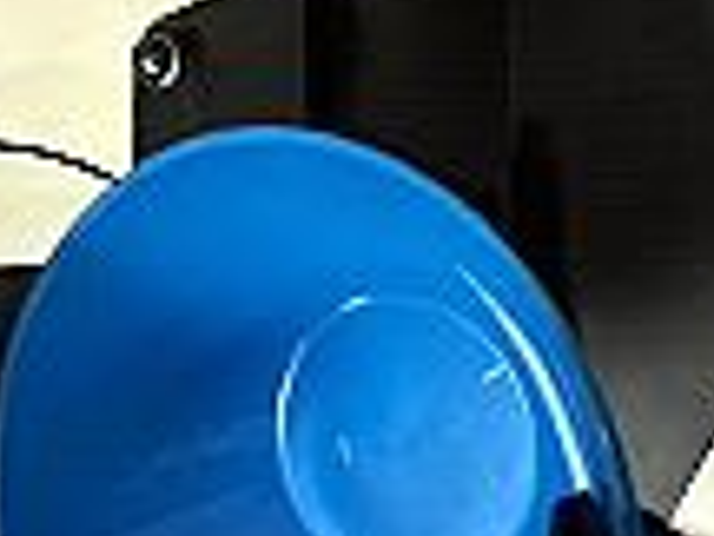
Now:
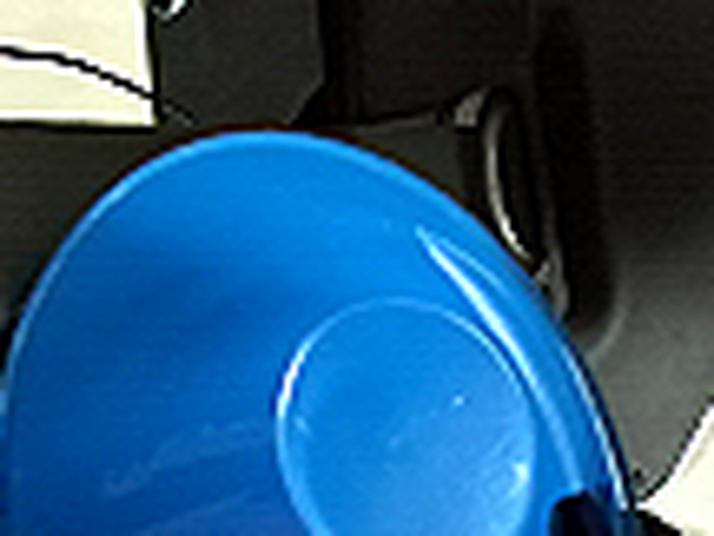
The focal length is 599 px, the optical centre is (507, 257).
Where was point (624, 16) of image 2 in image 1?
[601, 133]
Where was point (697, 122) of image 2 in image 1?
[665, 238]
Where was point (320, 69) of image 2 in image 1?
hidden
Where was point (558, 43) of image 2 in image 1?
[537, 151]
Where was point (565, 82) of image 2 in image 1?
[541, 189]
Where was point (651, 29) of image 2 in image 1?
[625, 148]
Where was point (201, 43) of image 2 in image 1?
[189, 114]
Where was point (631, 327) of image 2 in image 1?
hidden
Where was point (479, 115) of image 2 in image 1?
hidden
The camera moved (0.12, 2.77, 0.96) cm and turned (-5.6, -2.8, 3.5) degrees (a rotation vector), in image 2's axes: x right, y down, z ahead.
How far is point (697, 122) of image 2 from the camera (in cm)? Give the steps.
Match in image 1: (665, 238)
Lens distortion: small
Corrected for the turn = (665, 238) rotated by (5.6, 2.8, -3.5) degrees = (695, 168)
Disparity in y = 168 − 122 = 46 px
Pixels from centre = 168 − 257 = -89 px
Depth = (focal length × move down − pixels from centre × move ahead) ÷ disparity = (599 × 2.77 − (-89) × 0.96) ÷ 46 = (1659.23 − (-85.44)) ÷ 46 = 1744.67 ÷ 46 = 37.9 cm
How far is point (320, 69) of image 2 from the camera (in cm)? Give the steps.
Match in image 1: hidden, so can't triangulate
Depth by eye ≈ 51.1 cm
